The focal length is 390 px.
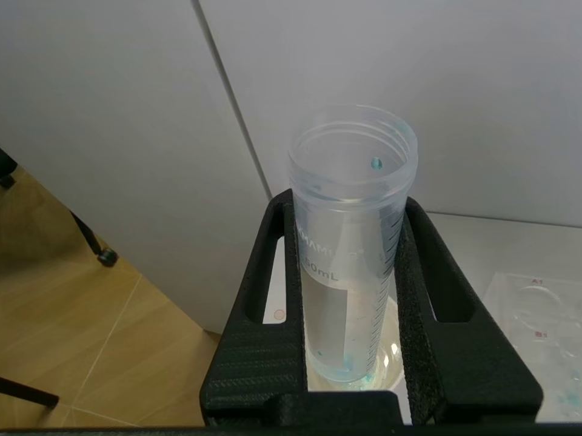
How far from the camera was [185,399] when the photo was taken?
1174mm

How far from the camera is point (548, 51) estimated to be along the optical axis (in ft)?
0.732

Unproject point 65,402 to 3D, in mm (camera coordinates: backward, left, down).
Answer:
(-1255, 701, 577)

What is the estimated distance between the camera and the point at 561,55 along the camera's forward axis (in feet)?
0.732

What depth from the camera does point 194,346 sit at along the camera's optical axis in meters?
1.267

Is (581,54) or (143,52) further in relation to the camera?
(143,52)

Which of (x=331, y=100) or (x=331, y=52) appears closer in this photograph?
(x=331, y=52)

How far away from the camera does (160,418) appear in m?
1.159

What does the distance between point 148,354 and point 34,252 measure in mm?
774

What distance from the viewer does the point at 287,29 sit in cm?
26.3

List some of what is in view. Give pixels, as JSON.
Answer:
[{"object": "clear tube", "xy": [351, 241]}]

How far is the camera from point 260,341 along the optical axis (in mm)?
77

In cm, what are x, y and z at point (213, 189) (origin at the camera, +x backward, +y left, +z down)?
(-47.8, 9.2, -3.5)

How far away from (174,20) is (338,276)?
0.825 feet

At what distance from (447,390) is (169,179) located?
471 millimetres

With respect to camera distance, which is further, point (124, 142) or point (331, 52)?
point (124, 142)

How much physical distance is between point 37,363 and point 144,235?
3.263 ft

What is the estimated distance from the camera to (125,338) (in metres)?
1.342
